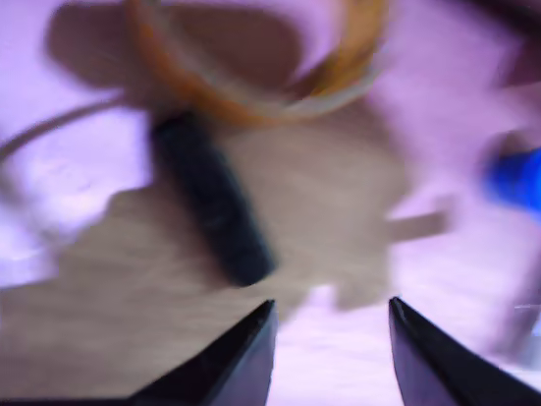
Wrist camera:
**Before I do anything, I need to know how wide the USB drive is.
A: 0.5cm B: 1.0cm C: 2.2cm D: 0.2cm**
C

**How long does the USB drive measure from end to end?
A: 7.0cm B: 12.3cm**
A

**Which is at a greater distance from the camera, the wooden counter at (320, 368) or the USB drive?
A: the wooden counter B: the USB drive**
A

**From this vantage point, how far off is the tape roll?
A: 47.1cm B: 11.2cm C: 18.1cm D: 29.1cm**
C

